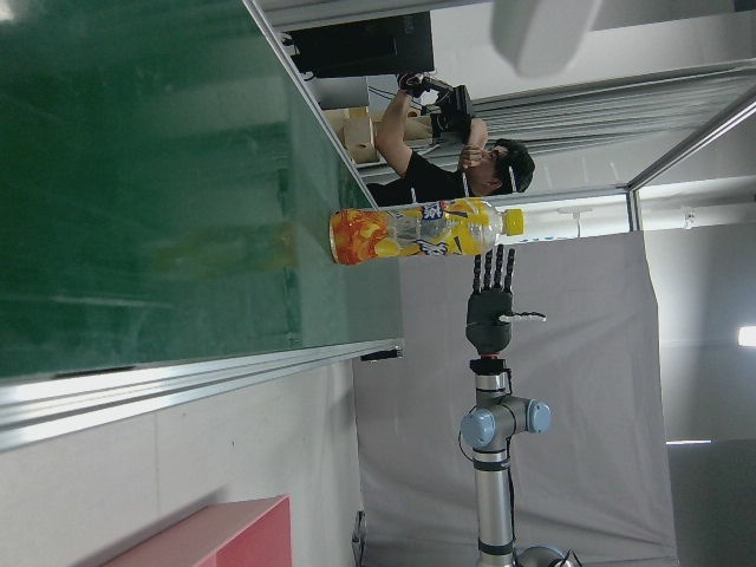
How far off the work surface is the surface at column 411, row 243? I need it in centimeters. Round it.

~9cm.

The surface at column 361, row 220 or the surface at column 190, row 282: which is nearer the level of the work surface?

The surface at column 190, row 282.

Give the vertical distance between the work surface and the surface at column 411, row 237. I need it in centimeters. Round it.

~9cm.

